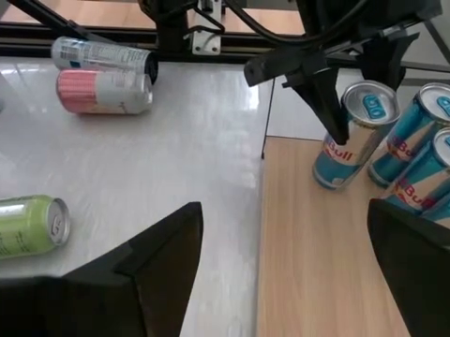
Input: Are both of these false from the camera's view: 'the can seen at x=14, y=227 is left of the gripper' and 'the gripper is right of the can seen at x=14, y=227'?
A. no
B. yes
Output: A.
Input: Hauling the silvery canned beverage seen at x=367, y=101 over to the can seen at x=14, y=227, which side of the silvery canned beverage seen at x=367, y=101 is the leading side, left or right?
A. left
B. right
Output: A.
